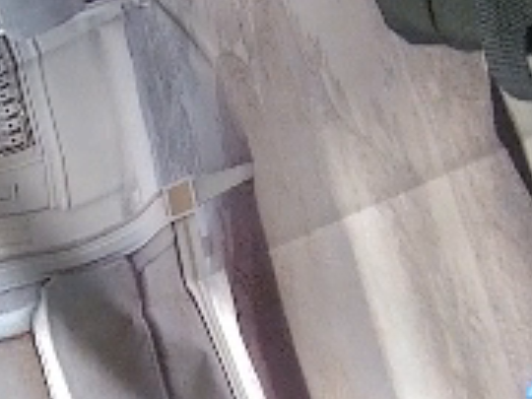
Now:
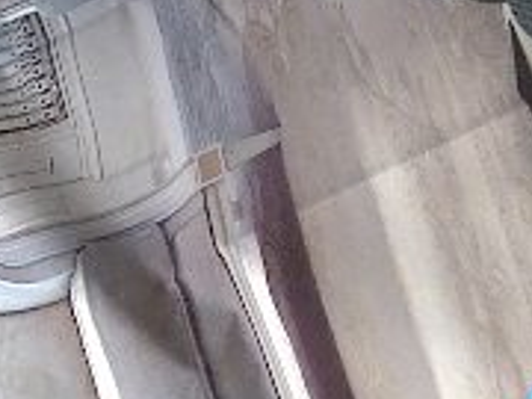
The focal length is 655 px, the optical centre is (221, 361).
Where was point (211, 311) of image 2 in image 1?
[179, 350]
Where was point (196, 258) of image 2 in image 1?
[164, 294]
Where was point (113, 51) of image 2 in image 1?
[83, 78]
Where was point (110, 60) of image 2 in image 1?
[80, 87]
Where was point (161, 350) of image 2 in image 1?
[126, 388]
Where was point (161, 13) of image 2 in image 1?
[132, 40]
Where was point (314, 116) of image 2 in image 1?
[287, 152]
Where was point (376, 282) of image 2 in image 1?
[350, 326]
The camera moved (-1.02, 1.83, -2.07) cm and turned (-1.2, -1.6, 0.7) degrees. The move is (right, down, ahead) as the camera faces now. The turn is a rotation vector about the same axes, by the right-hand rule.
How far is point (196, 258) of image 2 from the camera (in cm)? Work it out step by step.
In image 1: (164, 294)
Lens distortion: small, but non-square pixels can throw off triangulation
Estimated depth ≈ 53.1 cm
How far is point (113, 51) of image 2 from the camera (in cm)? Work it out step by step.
In image 1: (83, 78)
Lens distortion: small, but non-square pixels can throw off triangulation
Estimated depth ≈ 58.1 cm
